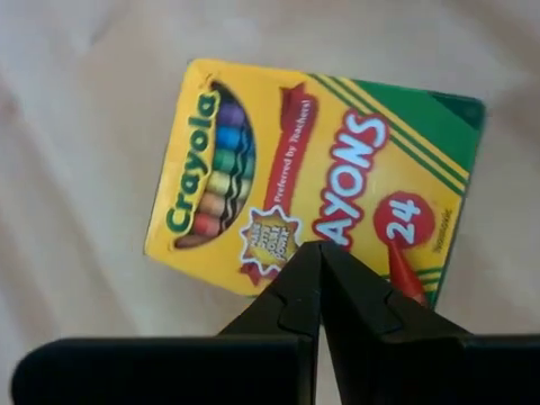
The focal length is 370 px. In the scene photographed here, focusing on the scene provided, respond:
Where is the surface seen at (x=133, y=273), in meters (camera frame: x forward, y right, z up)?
(0.137, -0.050, -0.026)

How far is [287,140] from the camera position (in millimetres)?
106

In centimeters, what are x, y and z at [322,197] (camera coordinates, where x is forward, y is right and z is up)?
(10.3, 1.5, 0.1)

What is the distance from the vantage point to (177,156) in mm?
118

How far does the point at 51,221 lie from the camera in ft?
0.514

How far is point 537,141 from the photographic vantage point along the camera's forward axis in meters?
0.092

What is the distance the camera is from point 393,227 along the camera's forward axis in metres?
0.097

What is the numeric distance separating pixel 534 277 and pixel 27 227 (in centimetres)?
18.6

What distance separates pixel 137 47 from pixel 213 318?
0.335 ft

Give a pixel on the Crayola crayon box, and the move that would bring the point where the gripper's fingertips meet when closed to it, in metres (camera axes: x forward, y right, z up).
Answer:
(312, 180), offset (-0.005, -0.005, 0.024)

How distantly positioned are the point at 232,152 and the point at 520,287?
0.088 meters

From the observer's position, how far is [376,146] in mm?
97

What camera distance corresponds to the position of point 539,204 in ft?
0.299

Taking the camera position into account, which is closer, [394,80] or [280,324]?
[280,324]

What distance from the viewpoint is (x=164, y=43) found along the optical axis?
13.4 cm

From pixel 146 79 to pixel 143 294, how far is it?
0.257 ft

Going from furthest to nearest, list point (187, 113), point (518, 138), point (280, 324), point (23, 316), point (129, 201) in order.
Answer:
point (23, 316)
point (129, 201)
point (187, 113)
point (518, 138)
point (280, 324)

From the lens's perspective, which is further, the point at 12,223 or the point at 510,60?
the point at 12,223
